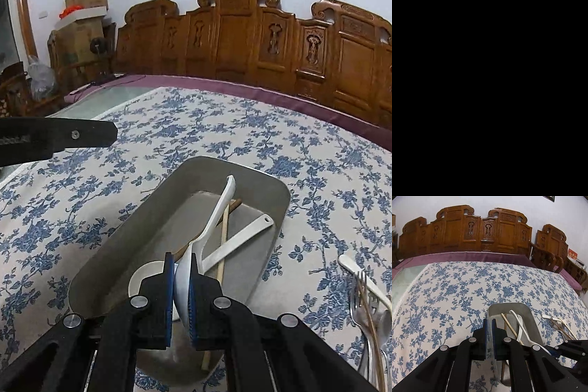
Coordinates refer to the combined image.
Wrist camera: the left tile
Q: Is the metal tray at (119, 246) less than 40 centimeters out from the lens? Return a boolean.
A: true
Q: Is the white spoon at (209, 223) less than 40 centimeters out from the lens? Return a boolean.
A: true
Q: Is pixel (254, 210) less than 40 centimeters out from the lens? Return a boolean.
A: true
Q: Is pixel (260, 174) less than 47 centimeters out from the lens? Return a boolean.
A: true
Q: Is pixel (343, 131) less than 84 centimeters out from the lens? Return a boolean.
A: true
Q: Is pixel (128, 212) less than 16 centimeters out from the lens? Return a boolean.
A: false
